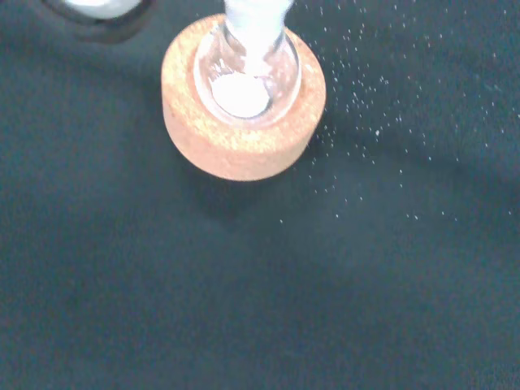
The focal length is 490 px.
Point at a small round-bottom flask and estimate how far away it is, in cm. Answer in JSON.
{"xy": [246, 67], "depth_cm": 21.8}
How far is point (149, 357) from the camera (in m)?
0.21
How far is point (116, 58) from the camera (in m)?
0.26
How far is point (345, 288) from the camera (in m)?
0.24
